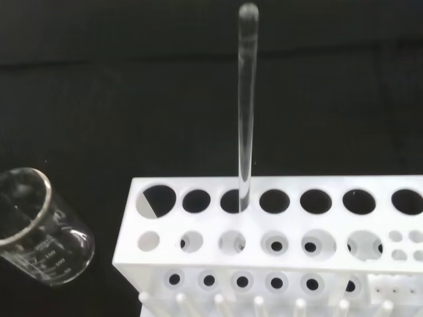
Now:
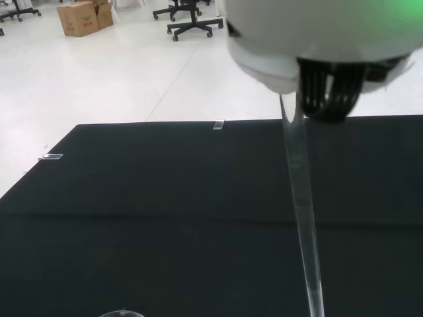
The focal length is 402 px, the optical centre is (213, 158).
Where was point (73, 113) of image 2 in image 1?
out of view
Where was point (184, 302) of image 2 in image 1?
[108, 149]
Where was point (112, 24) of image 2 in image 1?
out of view
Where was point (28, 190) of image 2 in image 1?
out of view
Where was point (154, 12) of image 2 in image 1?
out of view
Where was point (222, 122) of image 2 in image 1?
out of view
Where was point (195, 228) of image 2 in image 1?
[118, 70]
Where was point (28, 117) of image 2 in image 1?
out of view
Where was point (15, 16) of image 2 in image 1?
out of view
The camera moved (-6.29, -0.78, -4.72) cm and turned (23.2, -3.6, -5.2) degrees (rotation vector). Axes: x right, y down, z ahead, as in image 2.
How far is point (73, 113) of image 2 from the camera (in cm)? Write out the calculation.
Match in image 1: out of view, so can't triangulate
Estimated depth ≈ 278.0 cm
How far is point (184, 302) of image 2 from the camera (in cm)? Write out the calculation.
Match in image 1: (108, 149)
Lens distortion: small
With the camera's turn undone = (108, 149) rotated by (-23.2, 3.6, 5.2) degrees = (122, 309)
Shift in x = 122 - 184 = -62 px
Pixels from centre = 122 - 213 = -91 px
Depth = (focal length × move right - pixels from centre × move ahead) / shift = (402 × (-6.29) - (-91) × (-4.72)) / (-62) = (-2528.58 - 429.52) / (-62) = -2958.1 / (-62) = 47.7 cm
